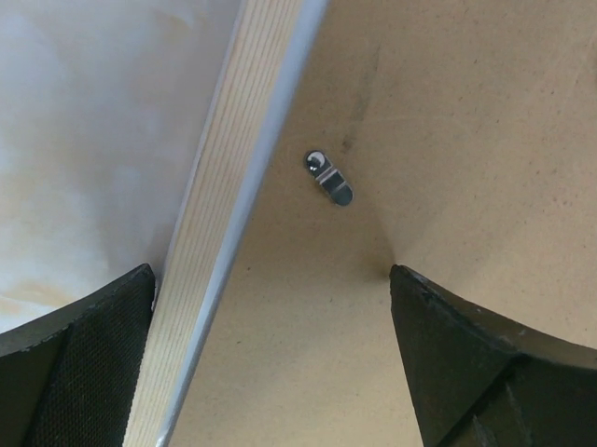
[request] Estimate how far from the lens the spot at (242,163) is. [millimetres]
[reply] about 134 millimetres
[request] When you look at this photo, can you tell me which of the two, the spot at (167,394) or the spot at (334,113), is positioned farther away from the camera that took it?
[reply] the spot at (167,394)
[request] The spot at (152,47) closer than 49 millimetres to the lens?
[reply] no
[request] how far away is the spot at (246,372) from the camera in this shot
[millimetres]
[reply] about 175 millimetres
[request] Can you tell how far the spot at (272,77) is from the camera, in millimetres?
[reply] about 126 millimetres
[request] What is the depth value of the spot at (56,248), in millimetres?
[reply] about 137 millimetres
